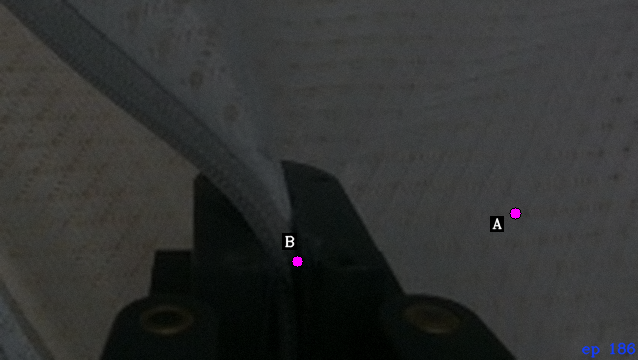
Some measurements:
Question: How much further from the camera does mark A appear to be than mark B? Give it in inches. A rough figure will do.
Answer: 3

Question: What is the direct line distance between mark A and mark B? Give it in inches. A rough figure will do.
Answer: 4

